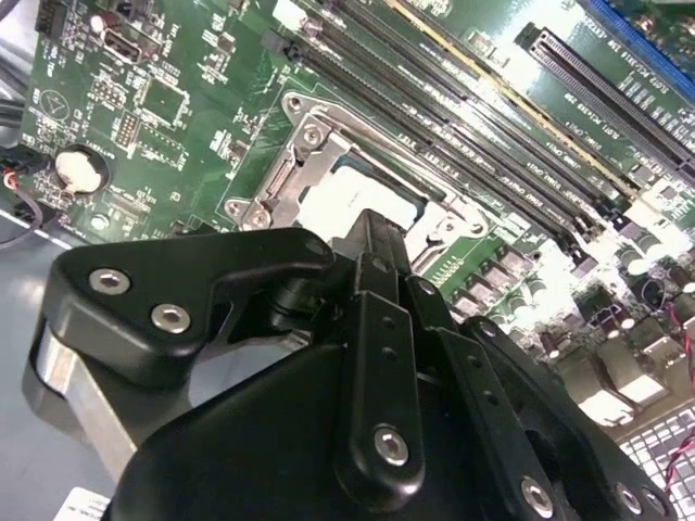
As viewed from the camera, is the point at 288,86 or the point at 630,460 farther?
the point at 288,86

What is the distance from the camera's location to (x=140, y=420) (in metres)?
0.067

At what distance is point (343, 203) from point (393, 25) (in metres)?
0.071

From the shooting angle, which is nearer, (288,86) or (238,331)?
(238,331)

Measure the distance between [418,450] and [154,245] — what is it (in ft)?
0.206

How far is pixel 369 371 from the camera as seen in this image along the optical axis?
78mm

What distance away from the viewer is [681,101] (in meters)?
0.158

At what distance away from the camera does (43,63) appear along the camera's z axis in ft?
0.569

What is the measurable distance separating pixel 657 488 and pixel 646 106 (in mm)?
138

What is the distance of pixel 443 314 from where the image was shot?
0.120 meters

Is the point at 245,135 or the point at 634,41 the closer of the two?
the point at 634,41

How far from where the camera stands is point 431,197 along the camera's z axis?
0.604ft

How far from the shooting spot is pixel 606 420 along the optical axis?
211 millimetres

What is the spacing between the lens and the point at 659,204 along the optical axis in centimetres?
18.0

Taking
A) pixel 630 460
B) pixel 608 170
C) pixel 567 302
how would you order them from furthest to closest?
pixel 567 302, pixel 608 170, pixel 630 460

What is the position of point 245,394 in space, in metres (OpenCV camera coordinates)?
(-0.016, 0.023, 0.071)

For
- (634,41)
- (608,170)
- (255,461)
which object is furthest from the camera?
(608,170)

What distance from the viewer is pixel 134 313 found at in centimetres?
7.1

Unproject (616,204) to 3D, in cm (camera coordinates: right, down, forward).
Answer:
(11.0, -2.1, 17.3)

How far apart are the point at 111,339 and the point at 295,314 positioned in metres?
0.053

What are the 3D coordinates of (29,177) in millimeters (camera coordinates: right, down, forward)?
(-150, -38, 202)

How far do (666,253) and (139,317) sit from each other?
21.6 cm

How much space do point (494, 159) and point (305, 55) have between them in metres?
0.085
